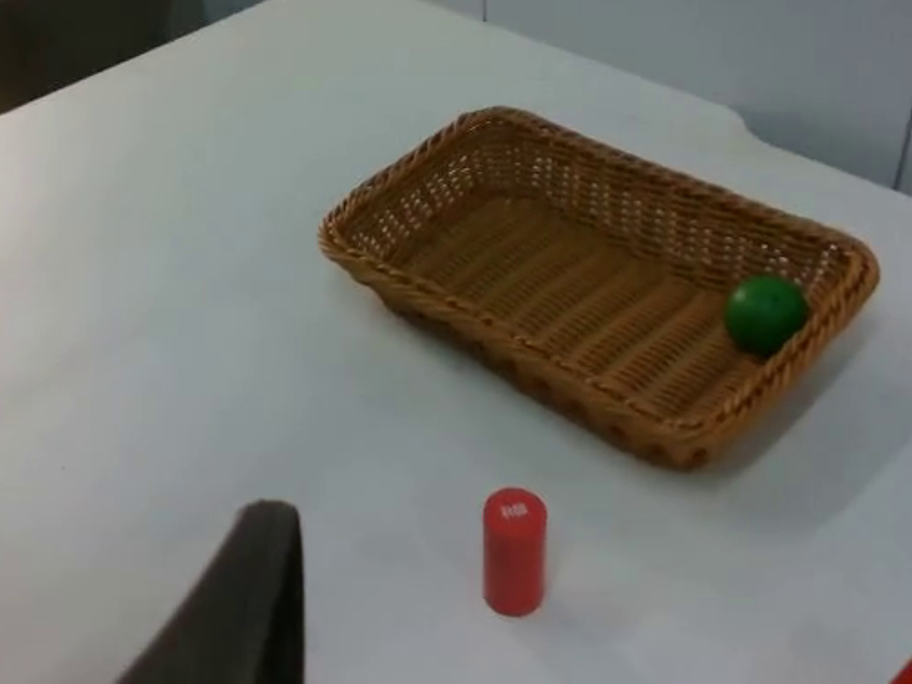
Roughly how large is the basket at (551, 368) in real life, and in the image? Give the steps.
True span ≈ 30.2 cm
Edges: (347, 194), (807, 369)
Span in pixels = √((807 − 347)² + (369 − 194)²) = 492 px
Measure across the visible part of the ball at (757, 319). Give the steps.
True span ≈ 4.5 cm
Edges: (735, 342), (794, 283)
Span in pixels = √((794 − 735)² + (342 − 283)²) = 83 px
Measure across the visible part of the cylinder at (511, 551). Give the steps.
True span ≈ 2.8 cm
Edges: (484, 551), (545, 551)
Span in pixels = 545 − 484 = 61 px
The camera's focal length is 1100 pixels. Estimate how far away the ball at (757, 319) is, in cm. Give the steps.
Distance = focal length × true span ÷ span in pixels = 1100 × 4.5 ÷ 83 = 59.6 cm
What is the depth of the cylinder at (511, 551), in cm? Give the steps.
Distance = focal length × true span ÷ span in pixels = 1100 × 2.8 ÷ 61 = 50.5 cm
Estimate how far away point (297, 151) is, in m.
0.895
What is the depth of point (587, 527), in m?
0.566
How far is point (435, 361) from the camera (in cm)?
67.6
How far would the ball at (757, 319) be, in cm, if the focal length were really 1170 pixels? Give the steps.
Distance = focal length × true span ÷ span in pixels = 1170 × 4.5 ÷ 83 = 63.4 cm
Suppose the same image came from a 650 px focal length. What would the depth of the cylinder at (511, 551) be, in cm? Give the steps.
Distance = focal length × true span ÷ span in pixels = 650 × 2.8 ÷ 61 = 29.8 cm
